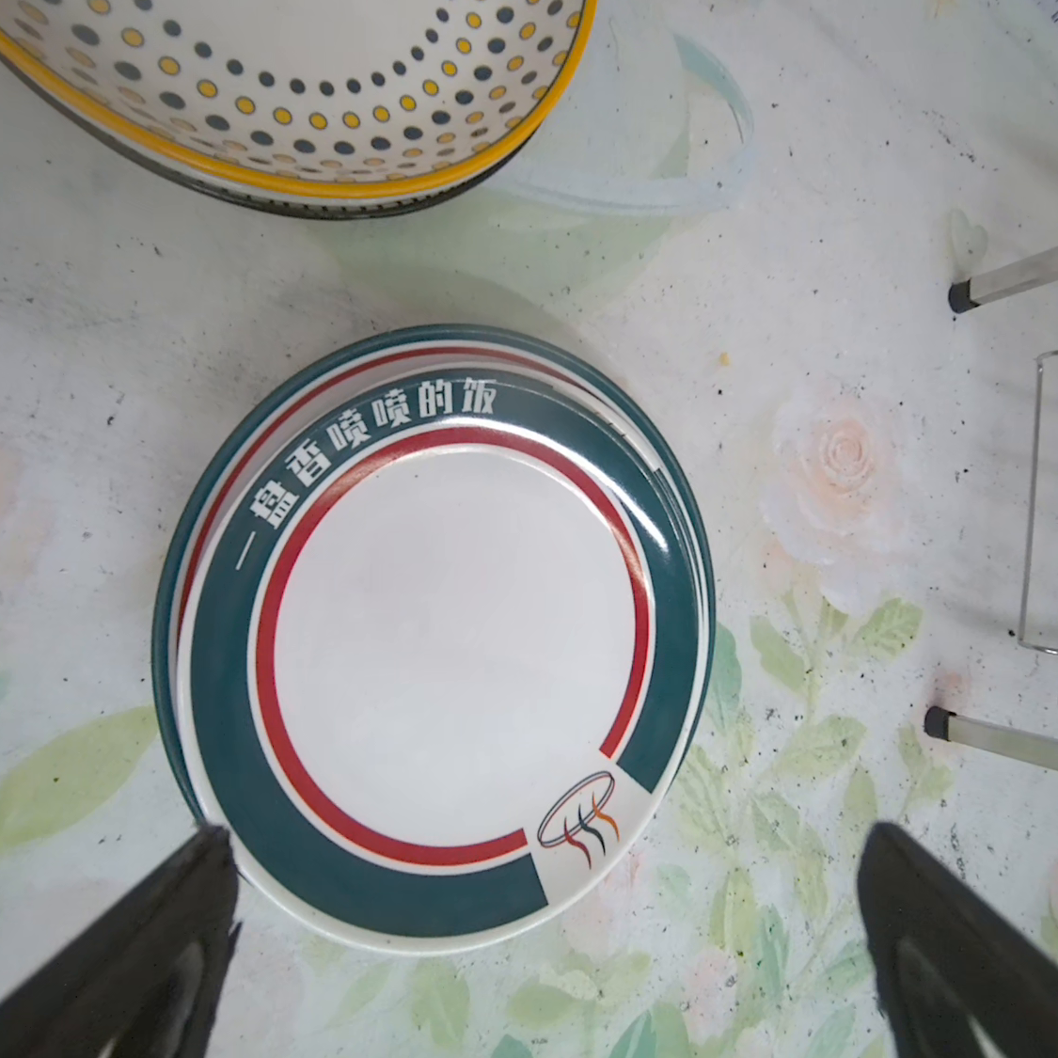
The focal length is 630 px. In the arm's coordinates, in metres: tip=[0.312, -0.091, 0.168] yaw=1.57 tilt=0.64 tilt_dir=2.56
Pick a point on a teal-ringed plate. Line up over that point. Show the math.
Teal-ringed plate: at (453, 635)
Going straight down, the gripper lands at: (389, 680)
Error right in the picture ≈ 0.023 m
Error up in the picture ≈ 0.013 m
Picture right, in the arm's axes = (cos(yaw), sin(yaw)) = (cos(1.57), sin(1.57)) = (0.001, 1.000)
Picture up, in the arm's axes = (-sin(yaw), cos(yaw)) = (-1.000, 0.001)
Move = error right × picture right + error up × picture up = 0.023 × (0.001, 1.000) + 0.013 × (-1.000, 0.001) = (-0.013, 0.023) m
New position = tip + move = (0.312, -0.091) + (-0.013, 0.023) = (0.299, -0.068) m
Length of the move = √((-0.013)² + 0.023²) = 0.026 m
Lined up already (within 0.02 m)? 0.026 ≥ 0.02, so no
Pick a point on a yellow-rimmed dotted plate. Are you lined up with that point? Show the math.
Yellow-rimmed dotted plate: at (307, 58)
Going straight down, the gripper lands at: (389, 680)
Error right in the picture ≈ -0.032 m
Error up in the picture ≈ 0.192 m
Picture right, in the arm's axes = (cos(yaw), sin(yaw)) = (cos(1.57), sin(1.57)) = (0.001, 1.000)
Picture up, in the arm's axes = (-sin(yaw), cos(yaw)) = (-1.000, 0.001)
Move = error right × picture right + error up × picture up = -0.032 × (0.001, 1.000) + 0.192 × (-1.000, 0.001) = (-0.192, -0.032) m
New position = tip + move = (0.312, -0.091) + (-0.192, -0.032) = (0.120, -0.123) m
Length of the move = √((-0.192)² + (-0.032)²) = 0.195 m
Lined up (within 0.02 m)? 0.195 ≥ 0.02, so no
